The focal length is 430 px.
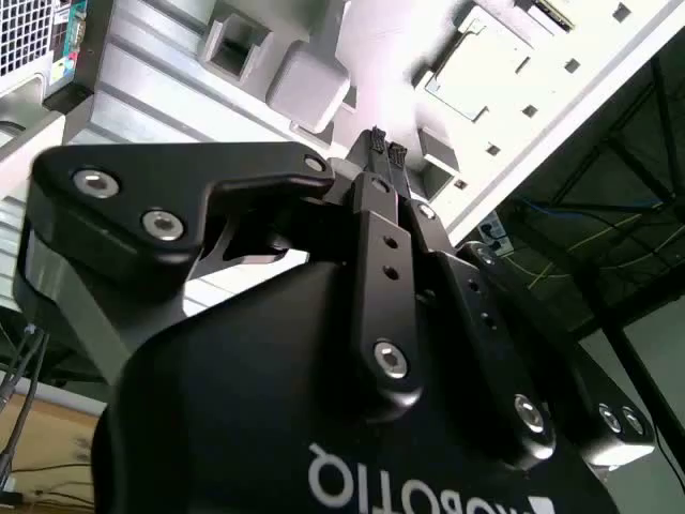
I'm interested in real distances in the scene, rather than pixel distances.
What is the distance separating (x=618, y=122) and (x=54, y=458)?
172.0 centimetres

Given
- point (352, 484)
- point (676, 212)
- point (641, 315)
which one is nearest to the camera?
point (352, 484)

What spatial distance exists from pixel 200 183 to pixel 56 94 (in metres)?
0.281

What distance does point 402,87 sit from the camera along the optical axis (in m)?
0.314

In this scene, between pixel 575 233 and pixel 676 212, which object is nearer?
pixel 676 212

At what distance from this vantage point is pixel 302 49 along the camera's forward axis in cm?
17.1

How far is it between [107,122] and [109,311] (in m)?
0.336

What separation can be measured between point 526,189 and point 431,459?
1359 mm

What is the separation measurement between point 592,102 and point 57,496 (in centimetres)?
155.8

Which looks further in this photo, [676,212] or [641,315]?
[641,315]

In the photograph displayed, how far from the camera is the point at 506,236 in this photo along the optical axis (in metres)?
1.381

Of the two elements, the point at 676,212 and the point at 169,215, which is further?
the point at 676,212

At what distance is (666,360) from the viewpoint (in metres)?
1.137

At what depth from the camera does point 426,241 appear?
120 mm

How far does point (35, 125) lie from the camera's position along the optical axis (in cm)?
26.6

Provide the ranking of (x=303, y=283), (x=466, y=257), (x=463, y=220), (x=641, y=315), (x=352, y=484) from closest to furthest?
(x=352, y=484)
(x=303, y=283)
(x=466, y=257)
(x=463, y=220)
(x=641, y=315)

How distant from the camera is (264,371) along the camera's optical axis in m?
0.067

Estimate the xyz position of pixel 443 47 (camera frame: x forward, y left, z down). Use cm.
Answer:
(29.5, -7.2, -14.6)

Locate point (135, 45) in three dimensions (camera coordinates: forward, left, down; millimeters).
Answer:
(306, 149, -153)

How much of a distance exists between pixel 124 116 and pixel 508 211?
123.5cm

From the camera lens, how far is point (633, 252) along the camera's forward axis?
1.474 meters

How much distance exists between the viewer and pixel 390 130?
0.337m

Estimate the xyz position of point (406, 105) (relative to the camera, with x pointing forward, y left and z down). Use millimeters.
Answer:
(324, -50, -115)
